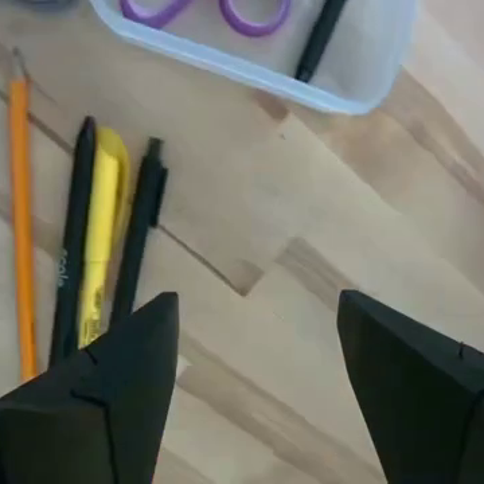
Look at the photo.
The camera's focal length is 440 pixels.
If a gradient fades the image to black at its top edge, which of the purple-handled scissors at (260, 28) or the yellow pen at (106, 230) would be dimmed more? the purple-handled scissors
If only the right half of the picture were kept, would the orange pencil at (22, 230) be cropped out? yes
A point one quarter of the way from the orange pencil at (22, 230) toward the yellow pen at (106, 230) lies on which side of the orange pencil at (22, 230), right or left? right
To move the view from the purple-handled scissors at (260, 28) over to the yellow pen at (106, 230), should the camera pan right or left? left
